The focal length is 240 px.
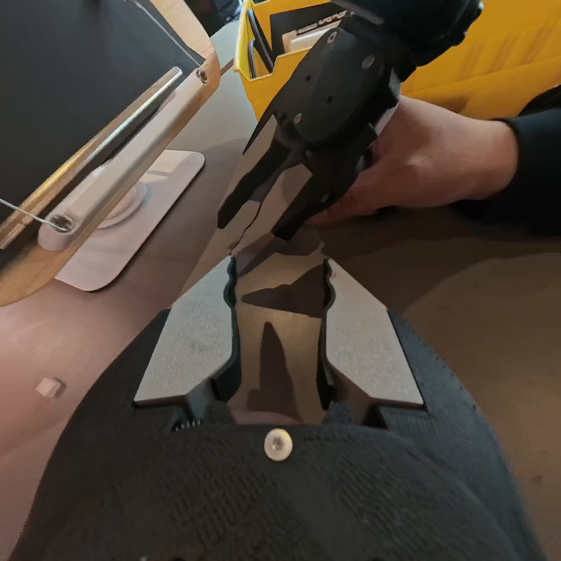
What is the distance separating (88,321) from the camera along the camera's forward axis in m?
0.23

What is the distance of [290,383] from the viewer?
6.41 inches

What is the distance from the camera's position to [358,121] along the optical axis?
4.47 inches

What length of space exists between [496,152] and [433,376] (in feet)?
0.48

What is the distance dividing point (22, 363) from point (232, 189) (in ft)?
0.83

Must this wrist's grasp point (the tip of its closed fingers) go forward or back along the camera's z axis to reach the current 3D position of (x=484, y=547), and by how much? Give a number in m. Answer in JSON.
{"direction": "back", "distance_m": 0.114}

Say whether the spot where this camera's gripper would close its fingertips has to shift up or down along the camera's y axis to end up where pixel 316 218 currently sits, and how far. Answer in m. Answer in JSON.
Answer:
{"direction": "up", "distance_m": 0.029}

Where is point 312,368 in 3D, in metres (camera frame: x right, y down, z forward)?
(0.022, 0.062, 0.164)

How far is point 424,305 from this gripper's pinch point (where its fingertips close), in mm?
110

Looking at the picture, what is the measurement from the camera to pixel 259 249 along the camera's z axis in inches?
6.30

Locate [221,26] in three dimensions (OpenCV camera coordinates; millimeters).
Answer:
(-492, -2101, 1949)

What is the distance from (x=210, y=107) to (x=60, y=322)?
0.39 meters

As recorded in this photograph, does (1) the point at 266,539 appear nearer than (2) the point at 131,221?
Yes

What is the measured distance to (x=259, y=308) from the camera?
0.644ft

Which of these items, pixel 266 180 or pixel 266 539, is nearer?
pixel 266 539

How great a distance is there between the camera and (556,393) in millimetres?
131

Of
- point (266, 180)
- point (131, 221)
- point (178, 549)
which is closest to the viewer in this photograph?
point (178, 549)

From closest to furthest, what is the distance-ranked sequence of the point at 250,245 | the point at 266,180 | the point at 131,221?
the point at 250,245
the point at 266,180
the point at 131,221

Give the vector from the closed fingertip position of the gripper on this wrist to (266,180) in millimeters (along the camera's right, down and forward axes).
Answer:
(-11, -65, 36)

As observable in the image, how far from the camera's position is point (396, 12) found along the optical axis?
0.307 feet

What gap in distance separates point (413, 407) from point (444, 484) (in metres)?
0.02

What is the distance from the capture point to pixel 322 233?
0.22m

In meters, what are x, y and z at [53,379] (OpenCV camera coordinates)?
(-0.196, 0.086, 0.204)

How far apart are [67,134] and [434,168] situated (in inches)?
9.71

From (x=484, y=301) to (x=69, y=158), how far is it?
307 mm

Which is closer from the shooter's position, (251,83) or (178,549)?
(178,549)

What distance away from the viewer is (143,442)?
5.3 centimetres
